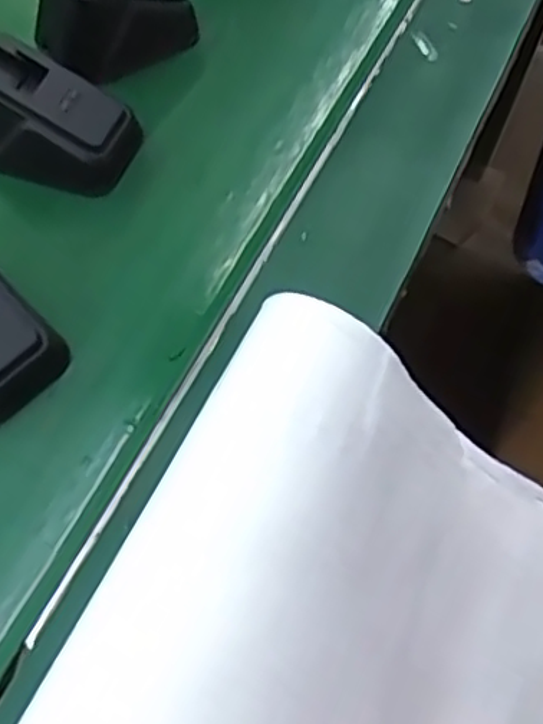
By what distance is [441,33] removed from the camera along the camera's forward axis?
0.38m

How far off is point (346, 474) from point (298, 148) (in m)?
0.17

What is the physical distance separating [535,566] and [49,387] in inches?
6.92

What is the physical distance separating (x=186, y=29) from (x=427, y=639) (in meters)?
0.28

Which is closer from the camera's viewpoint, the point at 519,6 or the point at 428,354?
the point at 519,6

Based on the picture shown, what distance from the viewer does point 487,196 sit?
1192mm

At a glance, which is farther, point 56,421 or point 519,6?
point 519,6

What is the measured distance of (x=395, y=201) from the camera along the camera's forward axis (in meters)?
0.34

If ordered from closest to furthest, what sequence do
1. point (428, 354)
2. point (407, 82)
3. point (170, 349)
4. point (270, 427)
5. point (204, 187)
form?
point (270, 427) → point (170, 349) → point (204, 187) → point (407, 82) → point (428, 354)

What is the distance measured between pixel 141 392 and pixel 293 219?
98 millimetres

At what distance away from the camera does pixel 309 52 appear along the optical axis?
1.234 ft

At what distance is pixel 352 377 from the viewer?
0.801 feet

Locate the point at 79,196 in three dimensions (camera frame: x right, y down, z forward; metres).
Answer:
(-0.079, -0.068, 0.328)

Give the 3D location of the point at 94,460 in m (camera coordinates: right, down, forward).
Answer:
(-0.060, 0.033, 0.276)

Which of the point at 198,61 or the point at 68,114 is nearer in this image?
the point at 68,114

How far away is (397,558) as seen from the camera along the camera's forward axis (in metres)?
0.24

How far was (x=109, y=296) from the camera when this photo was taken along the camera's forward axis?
307 mm

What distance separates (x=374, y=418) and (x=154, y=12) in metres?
0.22

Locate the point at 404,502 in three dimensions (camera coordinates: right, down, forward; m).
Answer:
(0.040, 0.042, 0.246)

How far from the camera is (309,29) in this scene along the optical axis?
15.06 inches

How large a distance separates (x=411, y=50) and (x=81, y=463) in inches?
9.56

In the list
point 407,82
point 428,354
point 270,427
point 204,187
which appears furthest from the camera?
point 428,354

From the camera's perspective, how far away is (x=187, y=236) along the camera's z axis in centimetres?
32.3
